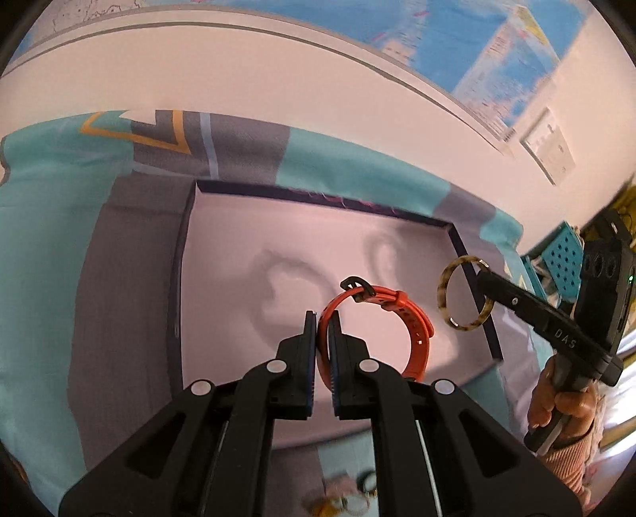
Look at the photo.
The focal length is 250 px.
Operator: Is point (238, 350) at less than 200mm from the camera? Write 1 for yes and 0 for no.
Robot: 1
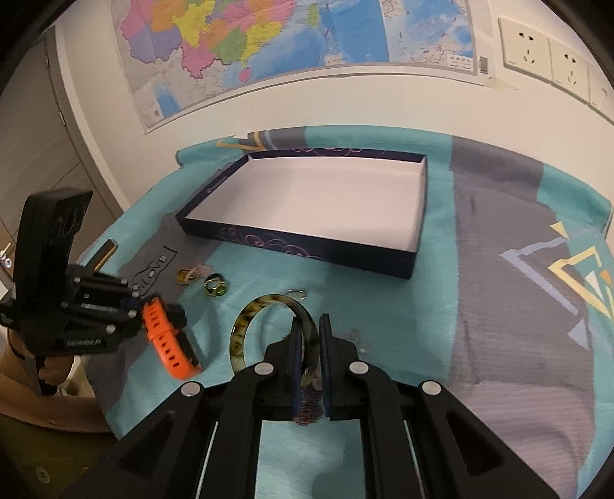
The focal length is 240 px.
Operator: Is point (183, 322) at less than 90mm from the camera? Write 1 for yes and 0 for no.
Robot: 0
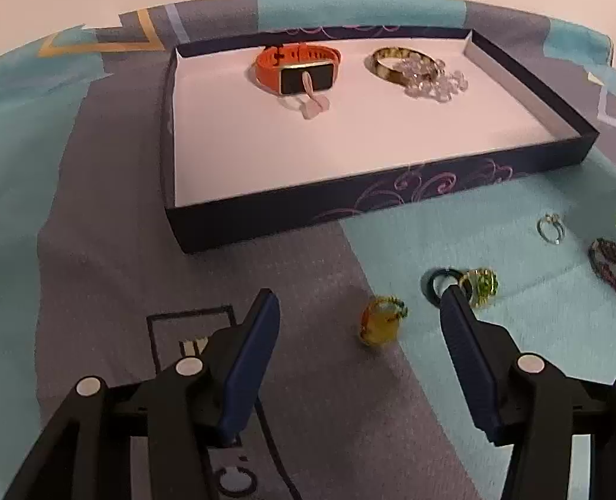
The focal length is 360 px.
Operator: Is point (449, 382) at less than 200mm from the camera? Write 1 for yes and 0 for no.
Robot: 1
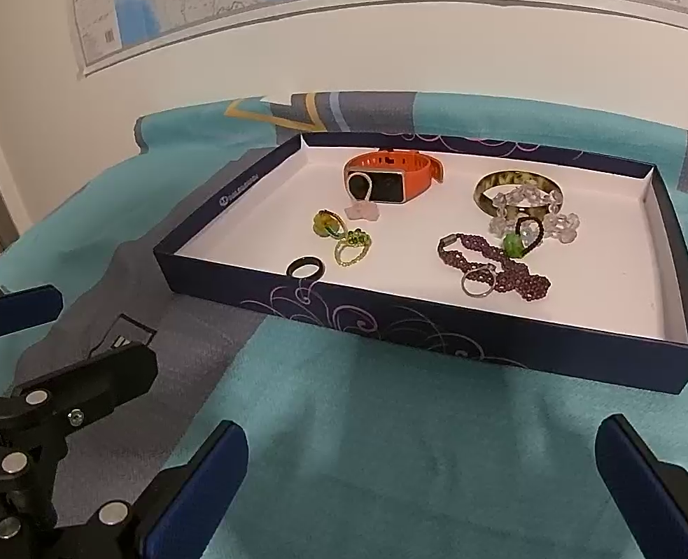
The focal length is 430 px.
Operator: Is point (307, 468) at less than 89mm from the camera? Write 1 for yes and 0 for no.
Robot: 0
